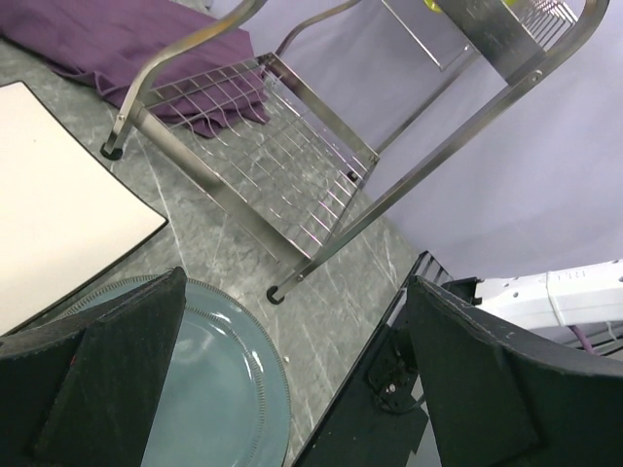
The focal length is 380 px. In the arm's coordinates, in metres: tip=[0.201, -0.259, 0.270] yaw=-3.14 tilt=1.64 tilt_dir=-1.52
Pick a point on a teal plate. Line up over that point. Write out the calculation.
Teal plate: at (224, 409)
Going straight down, the gripper lands at: (115, 436)
Offset right in the picture ~ 0.081 m
Offset up in the picture ~ 0.037 m
Picture right, in the arm's axes = (cos(yaw), sin(yaw)) = (cos(-3.14), sin(-3.14)) = (-1.000, -0.002)
Picture up, in the arm's axes = (-sin(yaw), cos(yaw)) = (0.002, -1.000)
Move = offset right * picture right + offset up * picture up = 0.081 * (-1.000, -0.002) + 0.037 * (0.002, -1.000) = (-0.081, -0.037) m
Target = tip + move = (0.201, -0.259) + (-0.081, -0.037) = (0.120, -0.296) m
Distance to move = sqrt((-0.081)**2 + (-0.037)**2) = 0.089 m
Lined up before the move (within 0.02 m)? 0.089 >= 0.02, so no
